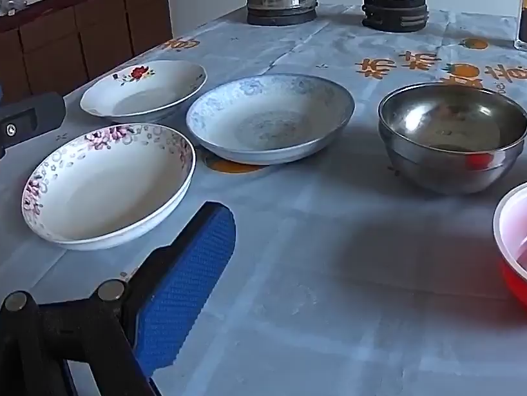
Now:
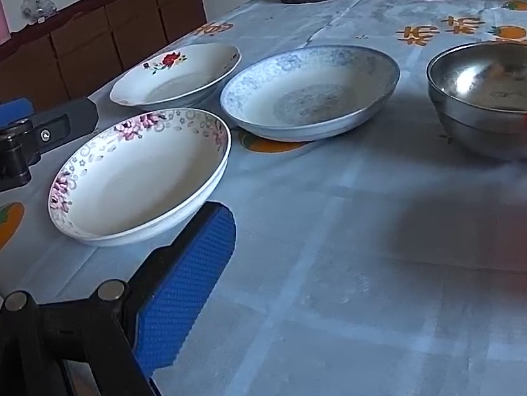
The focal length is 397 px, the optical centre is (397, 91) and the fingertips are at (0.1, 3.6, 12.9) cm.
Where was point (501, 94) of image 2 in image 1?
[446, 132]
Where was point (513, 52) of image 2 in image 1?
[461, 94]
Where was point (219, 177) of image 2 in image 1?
[184, 193]
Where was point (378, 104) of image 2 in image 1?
[332, 134]
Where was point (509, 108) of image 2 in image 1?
[452, 147]
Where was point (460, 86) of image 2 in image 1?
[409, 123]
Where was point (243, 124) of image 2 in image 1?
[206, 144]
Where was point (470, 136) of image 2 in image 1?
[414, 171]
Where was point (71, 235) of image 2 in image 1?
[43, 236]
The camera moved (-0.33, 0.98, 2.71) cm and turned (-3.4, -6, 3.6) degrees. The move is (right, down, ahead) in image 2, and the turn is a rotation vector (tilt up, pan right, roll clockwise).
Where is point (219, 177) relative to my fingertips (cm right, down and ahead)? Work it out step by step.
In image 1: (184, 193)
Lens distortion: too large to triangulate
Depth ≈ 25.7 cm
Right of the camera ≈ -12.6 cm
Down from the camera ≈ 6.1 cm
Offset = (right, down, depth) - fingertips = (-12.6, 6.1, 25.7) - (0.1, 3.6, 12.9) = (-12.7, 2.5, 12.8) cm
Between the fingers? no
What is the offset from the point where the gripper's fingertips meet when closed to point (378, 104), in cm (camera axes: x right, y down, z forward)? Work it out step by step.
In image 1: (332, 134)
Lens distortion: small
Without the rotation = (332, 134) rotated by (3.4, 6, -3.6) degrees = (376, 113)
Parallax in y = 113 - 104 = 9 px, too small to triangulate
Depth ≈ 33.3 cm
Right of the camera = (x - centre x) * depth / focal length = (378 - 397) * 33.3 / 397 = -1.6 cm
Down from the camera = (y - centre y) * depth / focal length = (104 - 91) * 33.3 / 397 = 1.1 cm
Offset = (right, down, depth) - fingertips = (-1.6, 1.1, 33.3) - (0.1, 3.6, 12.9) = (-1.7, -2.5, 20.4) cm
Between the fingers? no
